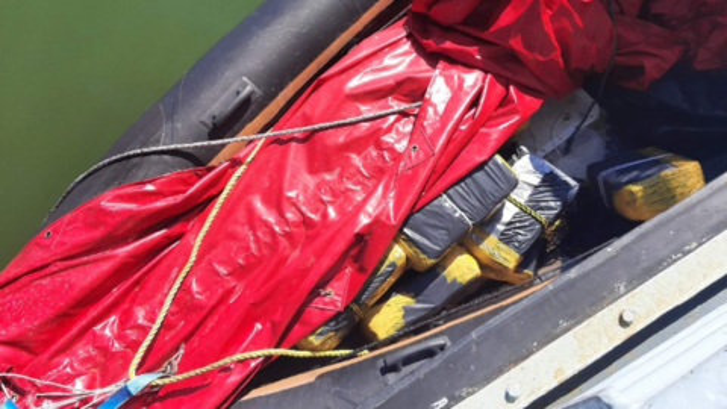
**The stack of packages @ 480,250 is how far from the camera, in feet? Digits only.**
6.8

**Tell me how long the wrapped package @ 520,218 is, end to end. Answer in feet. Digits only.**
1.1

